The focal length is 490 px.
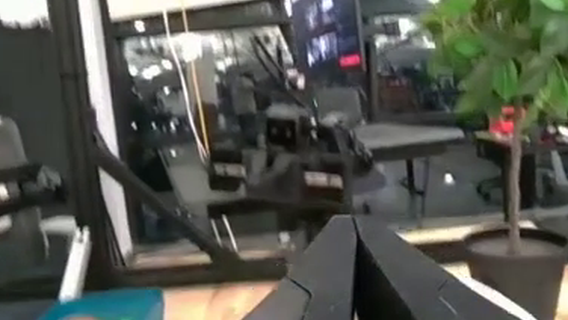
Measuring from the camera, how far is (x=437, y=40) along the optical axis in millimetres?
522

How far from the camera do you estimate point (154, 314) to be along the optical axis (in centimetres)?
56.2

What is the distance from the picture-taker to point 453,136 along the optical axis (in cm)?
136.3

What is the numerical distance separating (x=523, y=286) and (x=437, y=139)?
34.47 inches

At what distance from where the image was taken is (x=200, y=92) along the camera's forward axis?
379.4 centimetres

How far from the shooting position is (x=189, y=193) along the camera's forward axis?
125.9 cm

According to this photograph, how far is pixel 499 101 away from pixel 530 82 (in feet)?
0.139

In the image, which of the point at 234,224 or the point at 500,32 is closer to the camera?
the point at 500,32

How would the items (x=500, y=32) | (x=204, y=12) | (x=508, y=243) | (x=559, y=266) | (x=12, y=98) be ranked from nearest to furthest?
(x=500, y=32)
(x=559, y=266)
(x=508, y=243)
(x=12, y=98)
(x=204, y=12)

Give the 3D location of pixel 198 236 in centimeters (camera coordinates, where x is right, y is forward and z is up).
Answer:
(-13.2, 77.8, -11.9)

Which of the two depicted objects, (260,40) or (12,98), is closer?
(12,98)

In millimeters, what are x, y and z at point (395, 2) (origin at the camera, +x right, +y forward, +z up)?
(888, 3823, 1257)

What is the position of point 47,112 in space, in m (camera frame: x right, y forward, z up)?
(-1.584, 3.357, 0.321)

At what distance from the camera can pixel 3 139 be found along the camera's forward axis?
1905 mm

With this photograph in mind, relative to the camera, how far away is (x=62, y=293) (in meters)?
0.716

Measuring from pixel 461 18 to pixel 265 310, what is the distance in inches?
19.81

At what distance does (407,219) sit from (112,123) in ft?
7.758

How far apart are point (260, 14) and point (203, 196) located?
2739 mm

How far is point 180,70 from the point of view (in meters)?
3.770

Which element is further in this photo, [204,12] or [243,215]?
[204,12]

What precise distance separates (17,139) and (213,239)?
1491mm

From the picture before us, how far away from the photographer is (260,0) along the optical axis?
366.0 cm

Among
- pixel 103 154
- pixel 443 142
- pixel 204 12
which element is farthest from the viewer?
pixel 204 12
